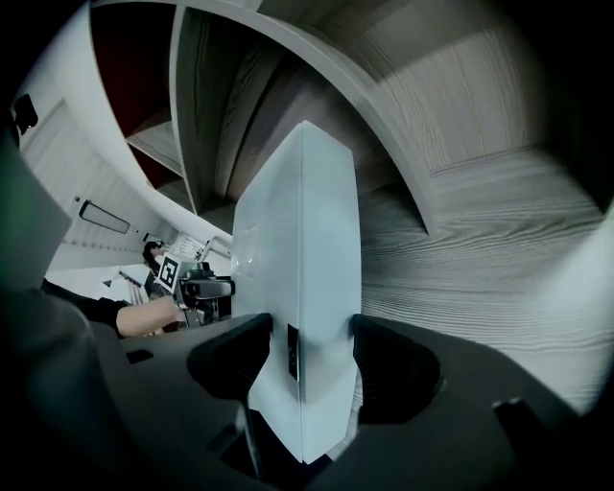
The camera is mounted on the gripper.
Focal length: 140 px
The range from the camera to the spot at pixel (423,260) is 15.3 cm.
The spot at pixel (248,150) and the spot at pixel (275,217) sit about 30.7 cm from each other.
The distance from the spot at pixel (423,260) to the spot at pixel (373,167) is 18.7 cm.
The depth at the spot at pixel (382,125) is 7.7 cm.
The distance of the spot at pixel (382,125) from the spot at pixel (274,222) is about 10.5 cm.
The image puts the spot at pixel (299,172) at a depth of 9.0 cm.
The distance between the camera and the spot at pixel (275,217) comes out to 10.5 cm.
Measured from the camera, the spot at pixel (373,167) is 24.0 cm away.
